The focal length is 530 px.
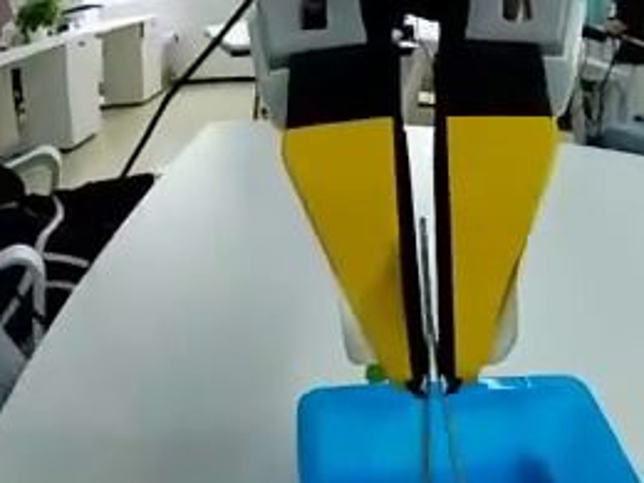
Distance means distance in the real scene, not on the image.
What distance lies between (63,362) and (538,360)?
0.292 meters

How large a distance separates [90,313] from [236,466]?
0.564 feet

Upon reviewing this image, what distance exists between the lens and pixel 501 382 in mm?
200

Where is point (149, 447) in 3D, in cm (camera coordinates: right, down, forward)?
(-9.0, 9.6, 23.6)

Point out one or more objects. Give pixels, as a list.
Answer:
- tweezers [439, 464]

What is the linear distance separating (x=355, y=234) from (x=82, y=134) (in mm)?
3545

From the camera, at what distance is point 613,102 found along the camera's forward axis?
1.984m

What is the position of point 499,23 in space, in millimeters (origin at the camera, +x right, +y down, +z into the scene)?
(35, -49, 103)

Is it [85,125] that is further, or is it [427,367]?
[85,125]

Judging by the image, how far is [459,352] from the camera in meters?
0.082

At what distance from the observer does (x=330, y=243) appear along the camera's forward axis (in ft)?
0.299

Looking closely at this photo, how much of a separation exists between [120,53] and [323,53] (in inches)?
165.57

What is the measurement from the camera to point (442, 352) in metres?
0.087

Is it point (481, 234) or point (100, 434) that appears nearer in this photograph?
point (481, 234)

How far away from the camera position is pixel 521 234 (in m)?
0.084

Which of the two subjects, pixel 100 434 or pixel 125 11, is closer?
pixel 100 434

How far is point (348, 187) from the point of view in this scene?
0.304ft

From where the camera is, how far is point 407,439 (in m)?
0.204
